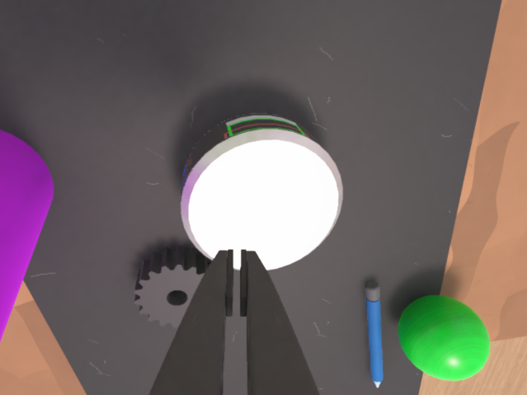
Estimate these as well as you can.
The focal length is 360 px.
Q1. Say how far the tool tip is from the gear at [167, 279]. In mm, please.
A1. approximately 100 millimeters

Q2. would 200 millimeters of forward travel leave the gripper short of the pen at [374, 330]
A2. no

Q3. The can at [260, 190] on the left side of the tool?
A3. no

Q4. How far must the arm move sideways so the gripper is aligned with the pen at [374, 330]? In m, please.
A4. right: 0.106 meters

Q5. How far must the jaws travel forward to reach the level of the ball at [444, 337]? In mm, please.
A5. approximately 48 millimeters

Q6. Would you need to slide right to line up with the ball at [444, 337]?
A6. yes

